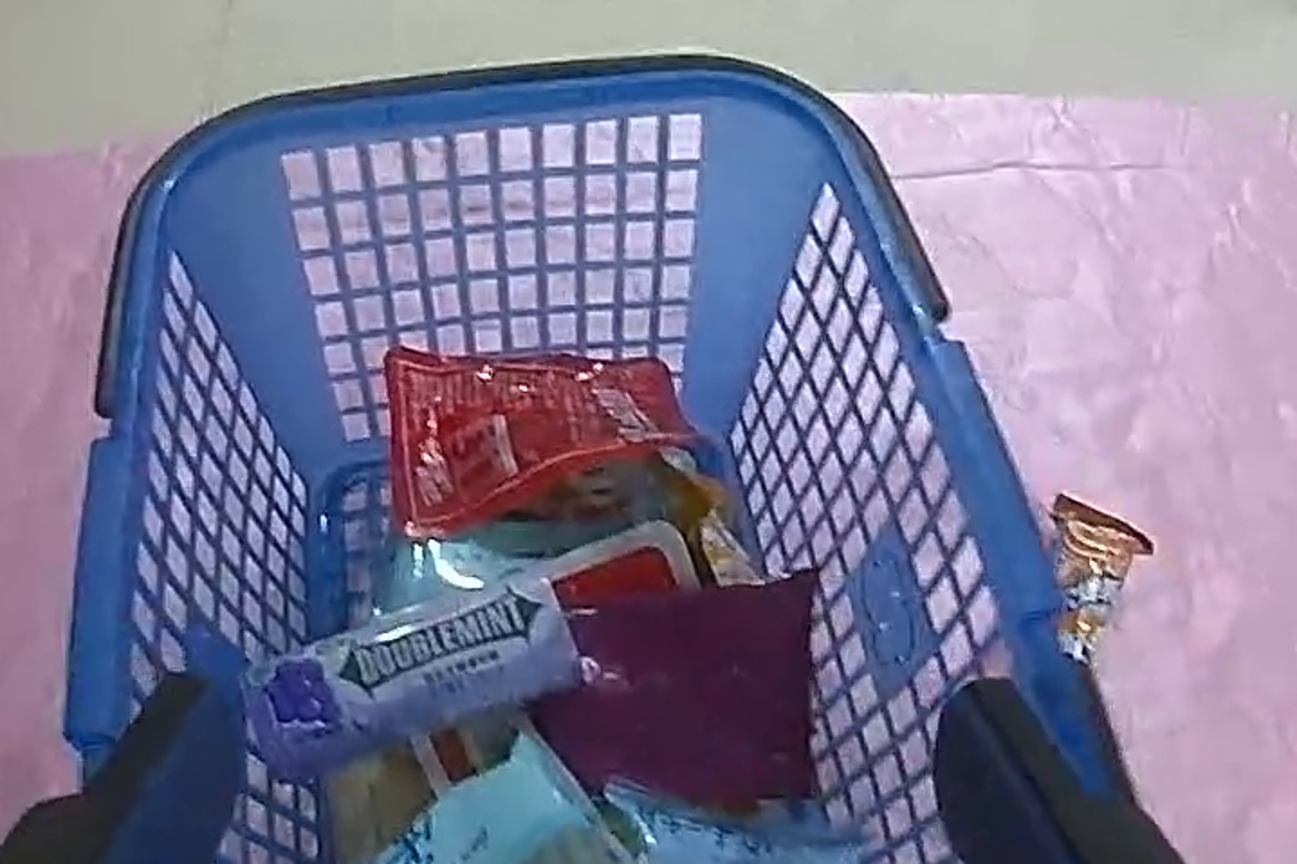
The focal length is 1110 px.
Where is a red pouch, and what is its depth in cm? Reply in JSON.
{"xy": [477, 428], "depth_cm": 30.4}
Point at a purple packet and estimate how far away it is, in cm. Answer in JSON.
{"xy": [699, 689], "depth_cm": 25.1}
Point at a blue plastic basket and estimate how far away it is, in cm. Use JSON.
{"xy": [708, 217], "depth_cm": 30.0}
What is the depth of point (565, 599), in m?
0.27
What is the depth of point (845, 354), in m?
0.26
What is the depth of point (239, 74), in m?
1.16
